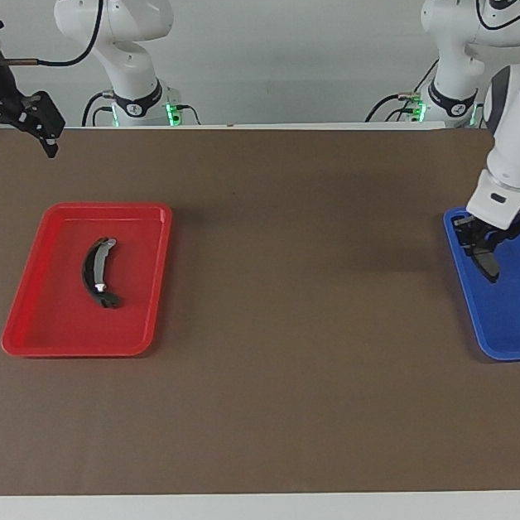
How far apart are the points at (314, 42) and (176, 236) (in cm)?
102.1
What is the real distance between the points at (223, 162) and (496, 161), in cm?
64.6
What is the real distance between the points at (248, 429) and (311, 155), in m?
0.630
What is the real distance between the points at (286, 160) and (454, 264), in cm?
44.5
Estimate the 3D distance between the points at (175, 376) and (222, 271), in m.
0.223
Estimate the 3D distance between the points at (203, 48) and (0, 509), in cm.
145.5
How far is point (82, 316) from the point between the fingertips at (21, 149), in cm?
35.8
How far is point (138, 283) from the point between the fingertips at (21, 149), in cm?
35.9
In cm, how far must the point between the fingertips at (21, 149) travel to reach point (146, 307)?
36.6
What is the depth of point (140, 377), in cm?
88.3
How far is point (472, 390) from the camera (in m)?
0.884
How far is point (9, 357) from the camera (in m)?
0.891
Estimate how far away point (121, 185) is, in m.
1.135
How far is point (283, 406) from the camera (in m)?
0.859
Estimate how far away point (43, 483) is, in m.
0.784
